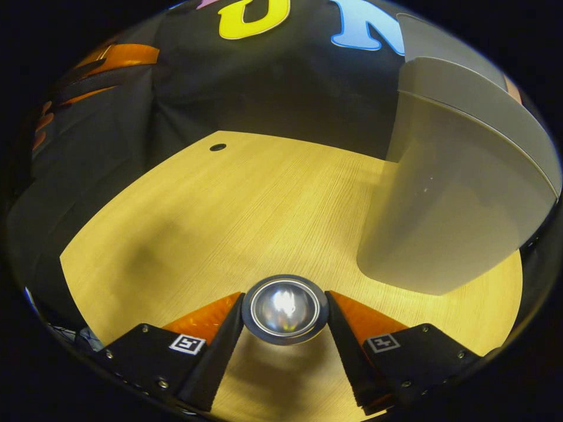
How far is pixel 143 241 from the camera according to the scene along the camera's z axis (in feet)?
0.904

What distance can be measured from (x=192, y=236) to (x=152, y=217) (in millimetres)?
129

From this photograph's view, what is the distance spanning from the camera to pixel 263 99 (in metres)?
0.463

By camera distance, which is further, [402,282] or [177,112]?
[177,112]

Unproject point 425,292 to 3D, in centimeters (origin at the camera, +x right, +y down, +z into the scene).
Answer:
(20.8, 13.2, 18.4)

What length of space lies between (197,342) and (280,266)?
0.184 meters

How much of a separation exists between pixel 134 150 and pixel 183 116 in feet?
1.207

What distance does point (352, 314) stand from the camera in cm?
9.8

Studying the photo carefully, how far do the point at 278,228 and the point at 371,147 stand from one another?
1.178ft

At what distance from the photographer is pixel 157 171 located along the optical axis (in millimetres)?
463

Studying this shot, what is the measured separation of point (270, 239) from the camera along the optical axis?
274 mm

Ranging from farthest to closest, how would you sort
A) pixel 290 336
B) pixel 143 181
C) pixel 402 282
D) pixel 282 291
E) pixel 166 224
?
pixel 143 181 > pixel 166 224 > pixel 402 282 > pixel 282 291 > pixel 290 336

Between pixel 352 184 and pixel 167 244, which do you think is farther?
pixel 352 184

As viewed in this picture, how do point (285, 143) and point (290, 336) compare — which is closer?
point (290, 336)

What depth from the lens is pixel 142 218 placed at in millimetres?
319

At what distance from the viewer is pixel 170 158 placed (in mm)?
514

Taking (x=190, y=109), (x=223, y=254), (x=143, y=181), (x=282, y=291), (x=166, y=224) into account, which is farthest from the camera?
(x=190, y=109)

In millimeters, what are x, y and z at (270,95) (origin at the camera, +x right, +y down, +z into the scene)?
(-32, -378, 442)

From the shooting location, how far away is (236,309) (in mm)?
114

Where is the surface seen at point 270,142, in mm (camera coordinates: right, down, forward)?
(-32, -231, 525)

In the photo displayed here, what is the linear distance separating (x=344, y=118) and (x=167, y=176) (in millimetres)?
498

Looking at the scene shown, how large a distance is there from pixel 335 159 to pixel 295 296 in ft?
1.339

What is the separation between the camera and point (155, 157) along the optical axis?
2.329ft
